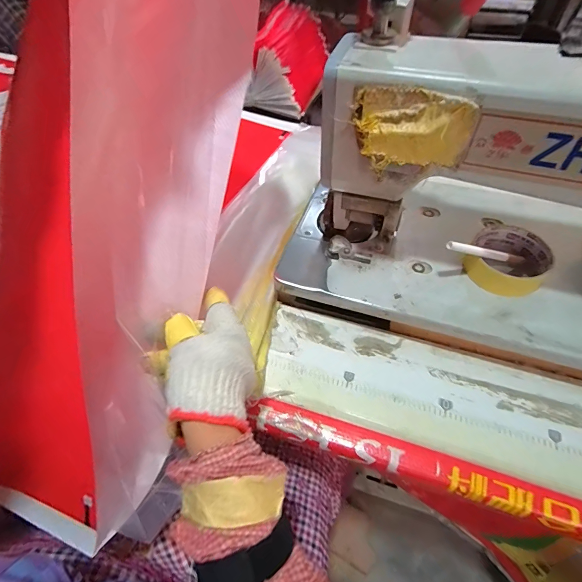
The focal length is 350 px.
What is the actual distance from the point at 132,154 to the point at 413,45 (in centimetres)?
24.3

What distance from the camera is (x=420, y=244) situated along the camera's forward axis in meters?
0.426

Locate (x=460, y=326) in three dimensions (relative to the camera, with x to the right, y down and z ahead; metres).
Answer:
(0.172, 0.036, 0.353)

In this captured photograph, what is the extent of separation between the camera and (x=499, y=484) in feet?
1.017

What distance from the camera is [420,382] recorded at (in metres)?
0.372

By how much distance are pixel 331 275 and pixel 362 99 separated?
0.599ft

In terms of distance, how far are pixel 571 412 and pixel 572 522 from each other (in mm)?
102

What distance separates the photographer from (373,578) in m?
0.833

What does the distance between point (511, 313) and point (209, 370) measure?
1.005 feet

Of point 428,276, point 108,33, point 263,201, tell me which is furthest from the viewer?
point 263,201

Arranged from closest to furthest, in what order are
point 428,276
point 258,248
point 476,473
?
point 476,473, point 428,276, point 258,248

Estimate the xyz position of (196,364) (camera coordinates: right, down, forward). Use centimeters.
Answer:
(-7.0, 5.5, 25.8)

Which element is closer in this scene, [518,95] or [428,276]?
[518,95]

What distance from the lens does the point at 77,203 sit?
0.880 feet

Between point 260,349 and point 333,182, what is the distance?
19.5 centimetres

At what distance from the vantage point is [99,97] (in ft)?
0.796

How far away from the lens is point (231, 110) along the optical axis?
0.965 ft

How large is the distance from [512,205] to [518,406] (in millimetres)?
259

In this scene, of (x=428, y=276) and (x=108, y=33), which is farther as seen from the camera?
(x=428, y=276)

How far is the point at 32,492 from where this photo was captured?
288mm

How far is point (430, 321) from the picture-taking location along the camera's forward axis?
360 mm

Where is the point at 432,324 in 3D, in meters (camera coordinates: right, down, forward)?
(0.147, 0.035, 0.360)
